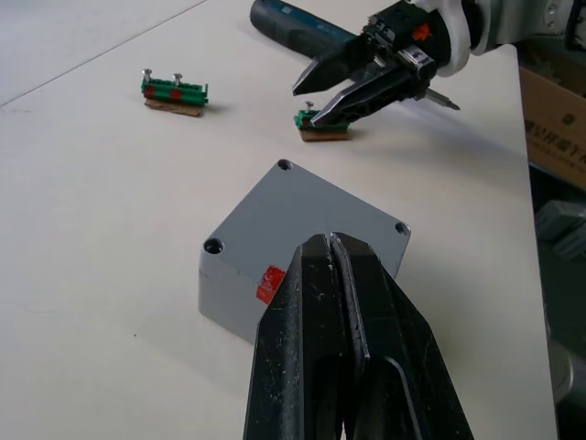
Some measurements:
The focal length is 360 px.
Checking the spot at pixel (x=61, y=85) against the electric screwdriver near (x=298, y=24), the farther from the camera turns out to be the electric screwdriver near (x=298, y=24).
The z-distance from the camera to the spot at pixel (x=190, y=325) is 18.1 centimeters.
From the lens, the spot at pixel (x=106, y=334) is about 17.0 centimeters away.
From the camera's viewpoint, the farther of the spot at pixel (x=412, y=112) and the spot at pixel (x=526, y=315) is the spot at pixel (x=412, y=112).
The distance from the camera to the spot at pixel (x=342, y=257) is 7.8 centimeters.
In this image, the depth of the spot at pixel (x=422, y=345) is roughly 6.2 centimeters.
